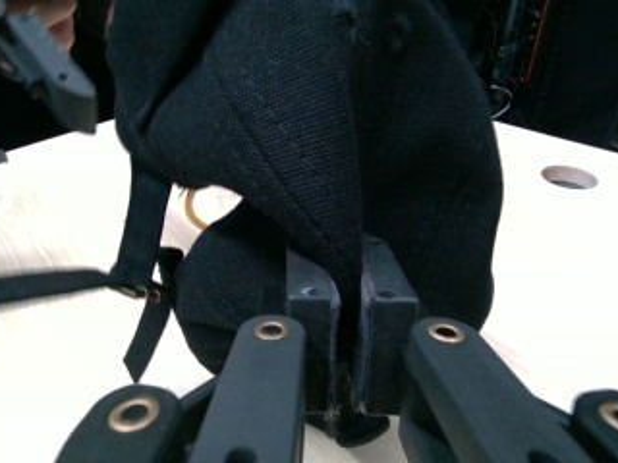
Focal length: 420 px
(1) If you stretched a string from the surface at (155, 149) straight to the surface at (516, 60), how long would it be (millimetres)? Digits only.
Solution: 1954
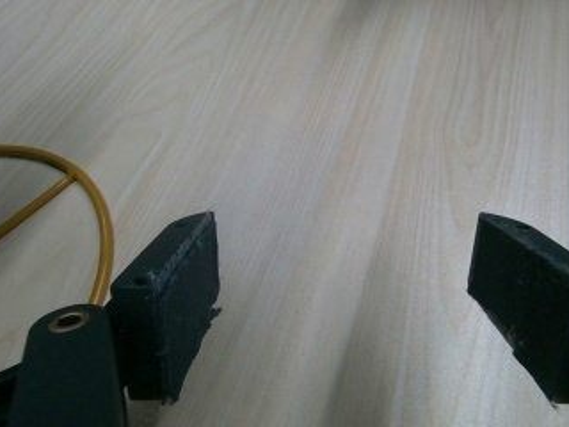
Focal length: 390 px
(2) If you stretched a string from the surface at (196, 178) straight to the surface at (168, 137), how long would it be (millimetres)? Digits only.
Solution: 34
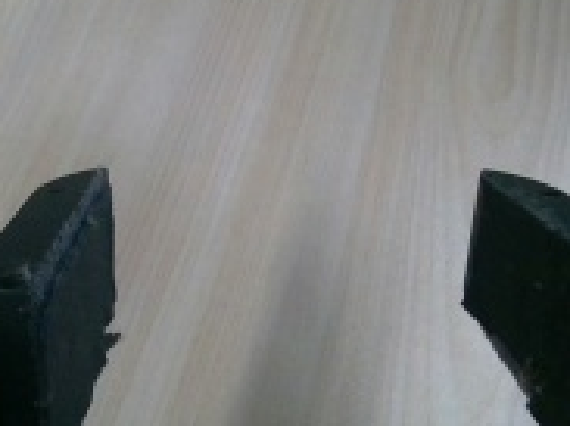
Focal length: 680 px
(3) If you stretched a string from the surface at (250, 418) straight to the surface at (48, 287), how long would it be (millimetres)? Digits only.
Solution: 97
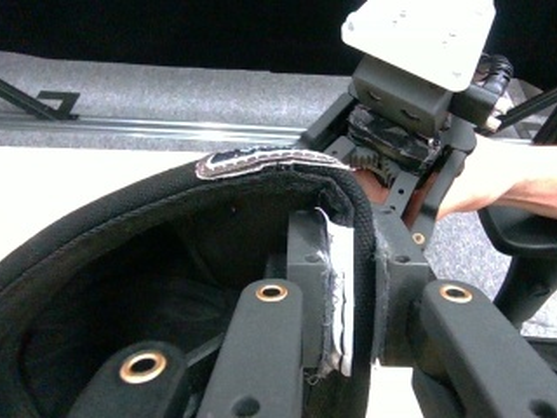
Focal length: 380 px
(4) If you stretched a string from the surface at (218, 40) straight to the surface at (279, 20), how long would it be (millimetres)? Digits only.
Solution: 200
